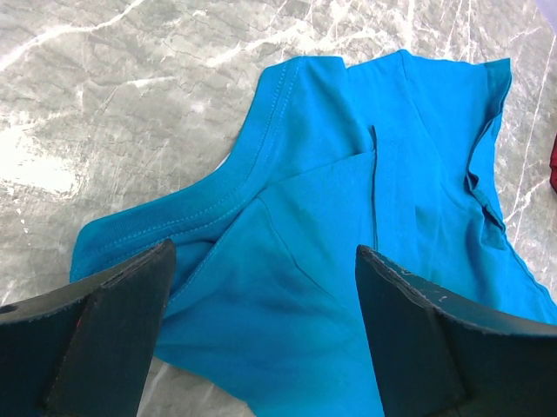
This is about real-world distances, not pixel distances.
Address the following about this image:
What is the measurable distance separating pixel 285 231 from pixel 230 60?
10.6 centimetres

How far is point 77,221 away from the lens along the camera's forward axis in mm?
152

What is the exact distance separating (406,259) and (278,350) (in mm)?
132

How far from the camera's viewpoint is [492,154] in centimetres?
35.7

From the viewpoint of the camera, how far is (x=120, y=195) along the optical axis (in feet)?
0.533

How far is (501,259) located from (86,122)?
35.9 cm

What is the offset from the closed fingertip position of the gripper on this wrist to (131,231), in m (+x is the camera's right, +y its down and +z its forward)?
(-0.063, -0.008, 0.011)

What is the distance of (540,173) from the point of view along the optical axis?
0.449 meters

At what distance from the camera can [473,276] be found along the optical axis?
32.8cm

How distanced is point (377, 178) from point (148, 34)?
17.6cm

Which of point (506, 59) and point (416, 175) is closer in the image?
point (416, 175)

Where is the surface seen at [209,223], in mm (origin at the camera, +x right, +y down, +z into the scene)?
(-35, 7, 176)

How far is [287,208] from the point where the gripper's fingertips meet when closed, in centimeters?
6.4

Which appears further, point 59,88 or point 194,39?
point 194,39

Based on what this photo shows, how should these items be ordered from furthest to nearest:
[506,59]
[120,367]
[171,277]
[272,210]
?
[506,59] > [272,210] > [171,277] > [120,367]

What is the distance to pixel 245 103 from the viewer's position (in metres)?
0.203

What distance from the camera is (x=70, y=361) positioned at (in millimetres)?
76

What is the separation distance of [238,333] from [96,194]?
4.05 inches

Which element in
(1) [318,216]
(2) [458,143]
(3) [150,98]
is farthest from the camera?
(2) [458,143]

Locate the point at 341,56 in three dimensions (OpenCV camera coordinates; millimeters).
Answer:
(47, -114, 249)

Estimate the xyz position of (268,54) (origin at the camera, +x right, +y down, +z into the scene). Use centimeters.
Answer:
(-0.5, -9.9, 21.3)

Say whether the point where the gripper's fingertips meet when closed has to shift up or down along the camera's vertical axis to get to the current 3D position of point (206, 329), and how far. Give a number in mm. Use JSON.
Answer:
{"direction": "down", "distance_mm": 44}

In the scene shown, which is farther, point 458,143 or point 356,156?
point 458,143

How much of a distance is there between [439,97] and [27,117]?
314 millimetres

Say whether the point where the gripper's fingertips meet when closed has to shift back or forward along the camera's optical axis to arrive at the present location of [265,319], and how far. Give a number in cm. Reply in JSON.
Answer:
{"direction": "forward", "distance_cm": 5.0}

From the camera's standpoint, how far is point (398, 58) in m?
0.278

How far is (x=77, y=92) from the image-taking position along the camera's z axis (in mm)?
154
